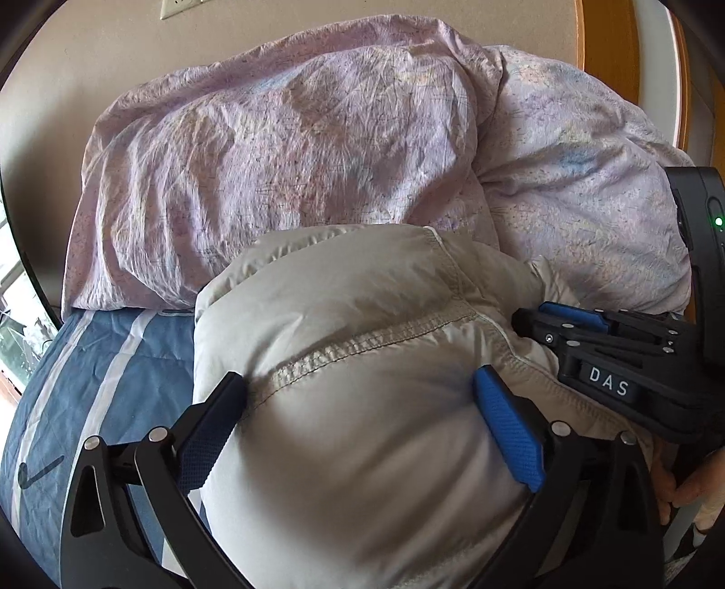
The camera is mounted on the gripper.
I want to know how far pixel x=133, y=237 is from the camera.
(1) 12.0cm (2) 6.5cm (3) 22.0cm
(3) 22.0cm
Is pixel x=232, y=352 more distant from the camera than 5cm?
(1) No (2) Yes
(2) Yes
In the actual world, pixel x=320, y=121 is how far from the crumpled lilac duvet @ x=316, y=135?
1.8cm.
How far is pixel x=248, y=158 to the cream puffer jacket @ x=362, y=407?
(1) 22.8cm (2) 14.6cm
(1) 22.8cm
